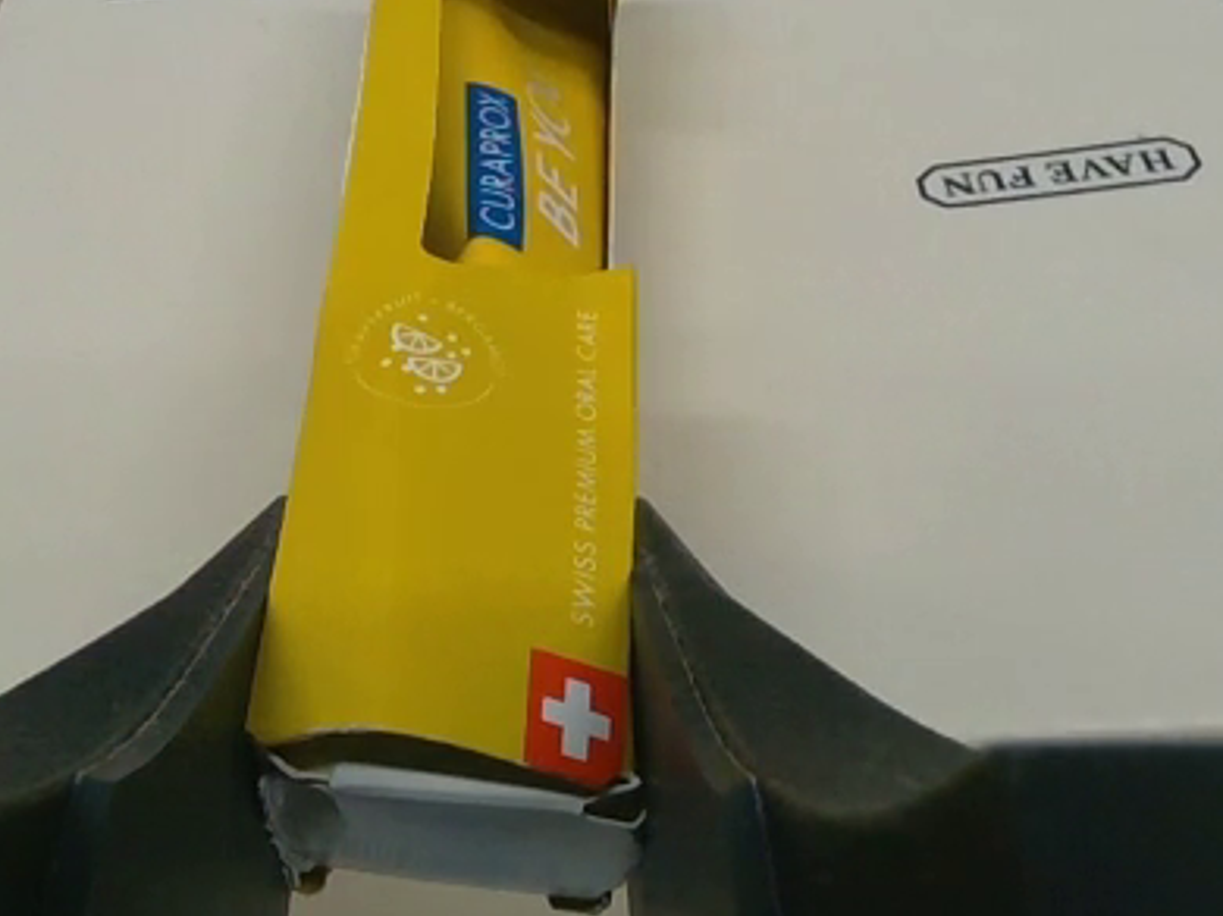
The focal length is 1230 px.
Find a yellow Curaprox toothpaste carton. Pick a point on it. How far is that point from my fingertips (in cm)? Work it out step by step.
Where the fingertips would meet: at (469, 528), depth: about 14.9 cm
Yellow Curaprox toothpaste carton: at (440, 710), depth: about 10.6 cm
Forward = object depth - fingertip depth = 10.6 - 14.9 = -4.3 cm
Right of the fingertips: about -0.1 cm
Down from the fingertips: about 1.0 cm
Total distance = sqrt(forward^2 + right^2 + down^2) = sqrt((-4.3)^2 + (-0.1)^2 + 1.0^2) = 4.4 cm
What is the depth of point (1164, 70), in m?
0.198
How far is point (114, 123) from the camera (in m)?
0.220
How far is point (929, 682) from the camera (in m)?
0.142
